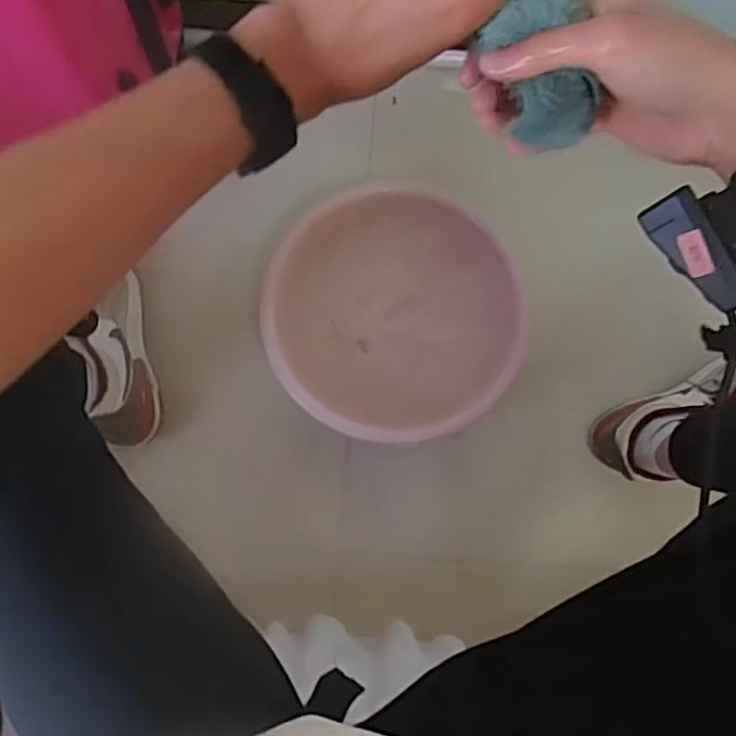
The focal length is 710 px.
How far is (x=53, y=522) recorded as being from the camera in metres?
0.450

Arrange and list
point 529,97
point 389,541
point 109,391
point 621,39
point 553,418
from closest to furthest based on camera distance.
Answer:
point 621,39
point 529,97
point 109,391
point 553,418
point 389,541

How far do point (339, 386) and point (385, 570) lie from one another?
0.422 meters

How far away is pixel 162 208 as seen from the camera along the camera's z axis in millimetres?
319

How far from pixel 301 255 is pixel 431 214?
19.8cm

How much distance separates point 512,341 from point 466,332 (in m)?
0.073

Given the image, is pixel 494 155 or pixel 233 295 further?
pixel 233 295

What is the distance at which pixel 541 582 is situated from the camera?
1179mm

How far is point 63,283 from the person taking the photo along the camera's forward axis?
11.36 inches

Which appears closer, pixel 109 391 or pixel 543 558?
pixel 109 391

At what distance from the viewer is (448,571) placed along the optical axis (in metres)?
1.259

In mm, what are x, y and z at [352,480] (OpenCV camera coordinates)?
(-29, 209, 1316)

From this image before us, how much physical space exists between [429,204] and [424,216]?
1.8 cm

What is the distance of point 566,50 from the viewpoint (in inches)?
13.67

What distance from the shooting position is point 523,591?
119.3 centimetres

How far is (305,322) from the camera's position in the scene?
3.440ft

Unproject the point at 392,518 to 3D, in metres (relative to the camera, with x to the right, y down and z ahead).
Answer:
(0.045, 0.275, 1.298)

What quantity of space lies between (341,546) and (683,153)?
106.2 centimetres

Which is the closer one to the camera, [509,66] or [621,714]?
[509,66]

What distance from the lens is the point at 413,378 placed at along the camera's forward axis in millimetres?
1040

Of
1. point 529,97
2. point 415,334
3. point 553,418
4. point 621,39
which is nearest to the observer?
point 621,39

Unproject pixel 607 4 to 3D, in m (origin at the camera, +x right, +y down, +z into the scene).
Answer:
(0.122, -0.185, 0.361)

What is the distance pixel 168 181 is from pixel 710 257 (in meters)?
0.273
